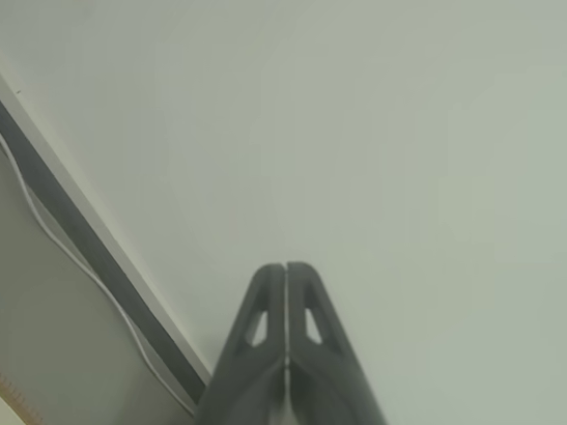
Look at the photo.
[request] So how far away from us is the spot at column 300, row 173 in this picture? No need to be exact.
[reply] ~25 inches
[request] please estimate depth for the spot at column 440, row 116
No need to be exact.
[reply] ~22 inches
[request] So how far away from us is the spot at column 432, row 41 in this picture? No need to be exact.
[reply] ~20 inches
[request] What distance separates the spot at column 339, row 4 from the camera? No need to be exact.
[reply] ~20 inches
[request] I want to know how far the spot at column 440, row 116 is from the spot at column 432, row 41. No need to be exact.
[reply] ~3 inches
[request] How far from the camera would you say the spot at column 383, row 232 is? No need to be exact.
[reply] ~26 inches
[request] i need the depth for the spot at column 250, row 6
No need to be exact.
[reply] ~20 inches
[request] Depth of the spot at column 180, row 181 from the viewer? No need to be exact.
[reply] ~26 inches
